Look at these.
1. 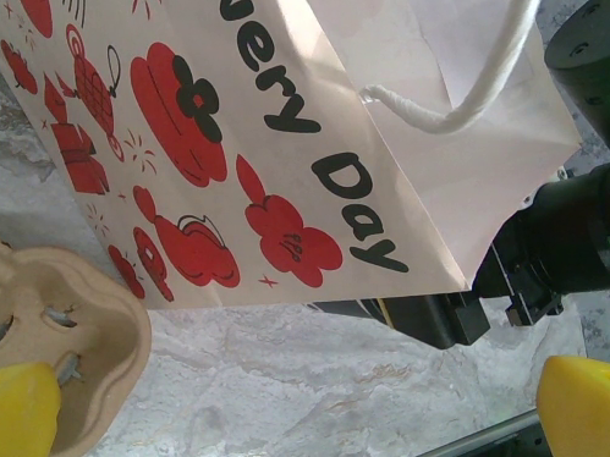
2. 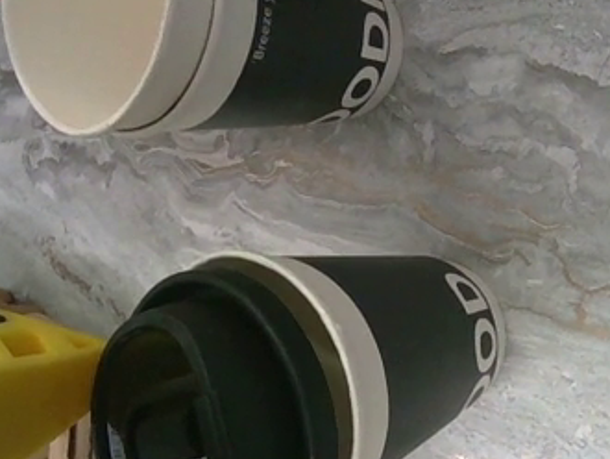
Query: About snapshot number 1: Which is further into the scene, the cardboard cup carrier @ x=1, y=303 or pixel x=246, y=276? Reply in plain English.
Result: The cardboard cup carrier @ x=1, y=303 is the more distant one.
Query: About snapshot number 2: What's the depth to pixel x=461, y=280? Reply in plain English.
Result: Around 0.265 m.
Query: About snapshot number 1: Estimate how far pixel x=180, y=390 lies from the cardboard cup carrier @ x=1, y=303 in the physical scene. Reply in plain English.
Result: Looks like 0.141 m.
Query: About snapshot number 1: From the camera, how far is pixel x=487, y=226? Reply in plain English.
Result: Roughly 0.164 m.
